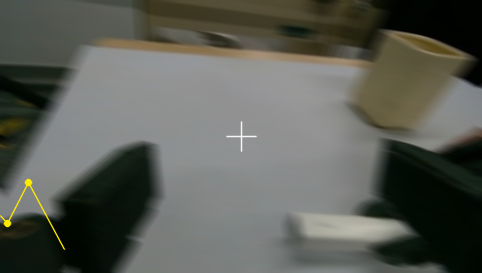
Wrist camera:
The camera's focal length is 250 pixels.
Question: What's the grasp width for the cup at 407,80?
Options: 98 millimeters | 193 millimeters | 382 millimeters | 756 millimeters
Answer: 98 millimeters

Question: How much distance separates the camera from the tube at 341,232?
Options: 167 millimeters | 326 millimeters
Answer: 167 millimeters

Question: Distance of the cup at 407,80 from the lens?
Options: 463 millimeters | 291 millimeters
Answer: 291 millimeters

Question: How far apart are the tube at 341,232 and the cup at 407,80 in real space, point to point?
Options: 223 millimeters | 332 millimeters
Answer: 223 millimeters

